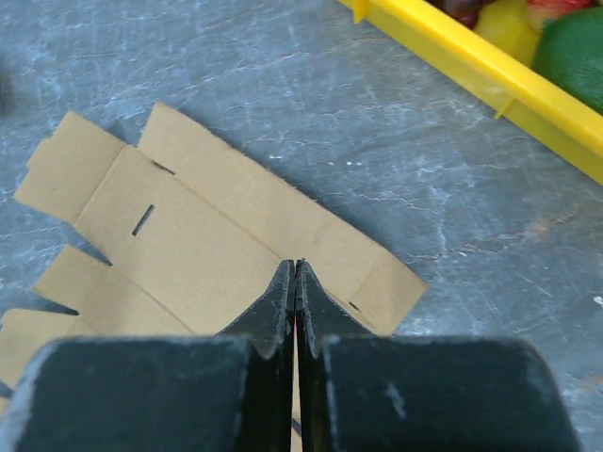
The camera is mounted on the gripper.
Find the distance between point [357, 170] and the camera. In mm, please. 273 mm
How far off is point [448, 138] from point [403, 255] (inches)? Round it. 4 in
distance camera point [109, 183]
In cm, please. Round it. 32 cm
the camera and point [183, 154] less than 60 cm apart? yes
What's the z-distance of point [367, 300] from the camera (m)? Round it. 0.25 m
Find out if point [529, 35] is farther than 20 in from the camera no
